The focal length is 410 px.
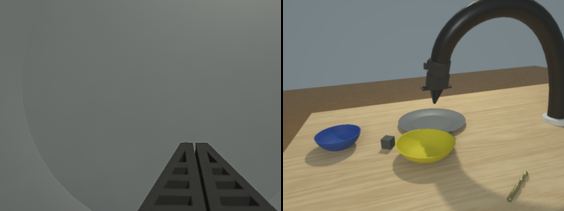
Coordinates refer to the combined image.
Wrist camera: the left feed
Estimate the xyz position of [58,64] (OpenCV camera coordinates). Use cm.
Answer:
(-4.0, -2.0, 20.4)

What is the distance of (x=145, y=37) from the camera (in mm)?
200

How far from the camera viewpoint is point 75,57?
203 mm

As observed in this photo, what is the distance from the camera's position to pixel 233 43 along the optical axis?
0.645 feet

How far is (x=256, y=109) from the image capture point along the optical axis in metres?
0.199

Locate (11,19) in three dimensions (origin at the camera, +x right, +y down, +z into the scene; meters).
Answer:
(-0.063, -0.042, 0.201)

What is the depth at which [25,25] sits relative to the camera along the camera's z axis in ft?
0.665

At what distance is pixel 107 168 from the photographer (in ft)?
0.679

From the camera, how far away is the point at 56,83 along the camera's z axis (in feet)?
0.673

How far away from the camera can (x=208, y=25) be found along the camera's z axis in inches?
7.74
